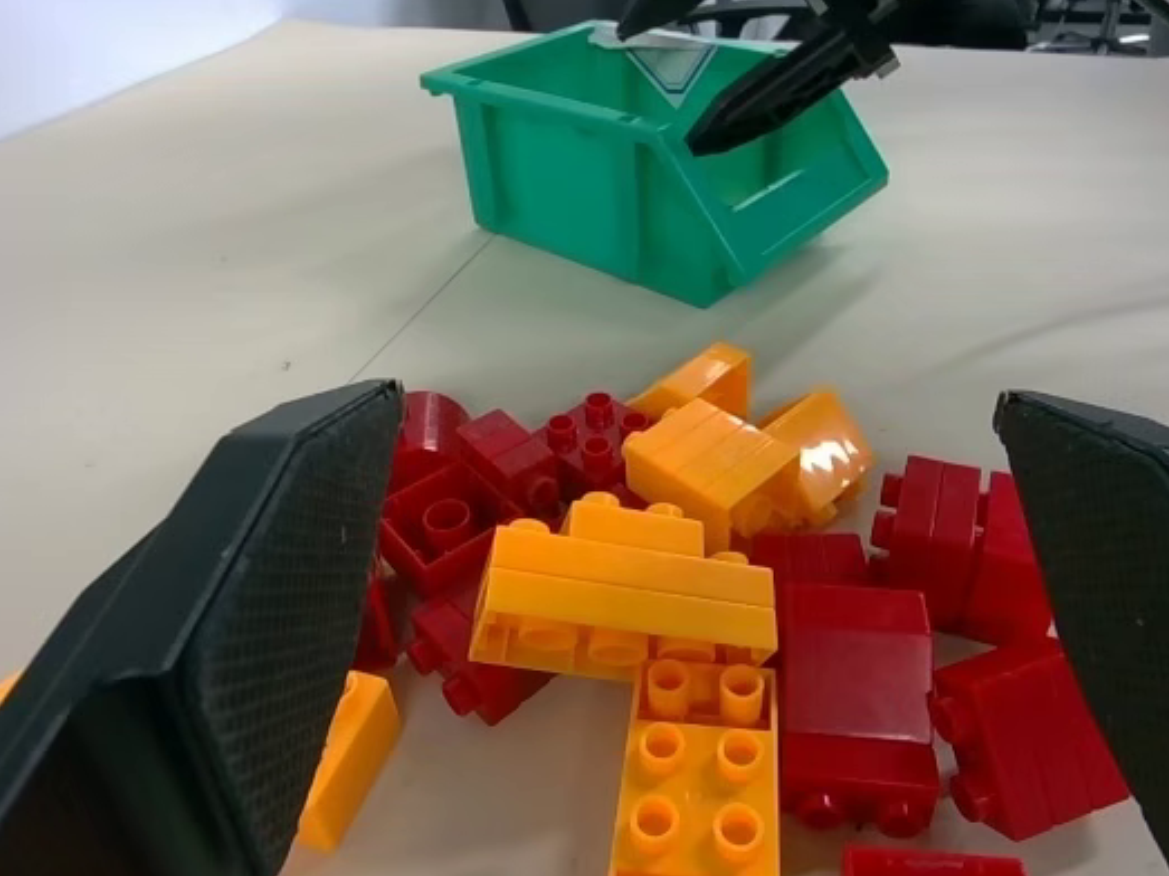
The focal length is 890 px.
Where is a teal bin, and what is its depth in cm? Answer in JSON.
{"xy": [582, 168], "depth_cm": 37.5}
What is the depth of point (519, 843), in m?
0.18
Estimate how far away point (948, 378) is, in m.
0.32
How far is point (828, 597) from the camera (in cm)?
19.6
